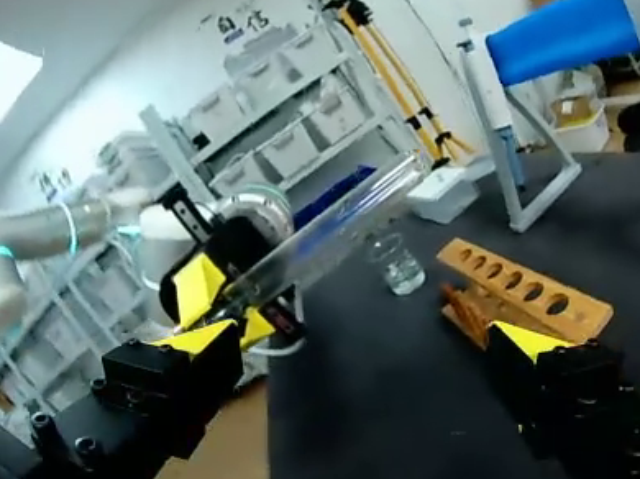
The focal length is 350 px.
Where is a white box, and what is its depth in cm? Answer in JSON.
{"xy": [289, 150], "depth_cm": 179.9}
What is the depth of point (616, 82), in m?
2.553
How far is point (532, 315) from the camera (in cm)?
23.1
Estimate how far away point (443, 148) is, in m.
2.181
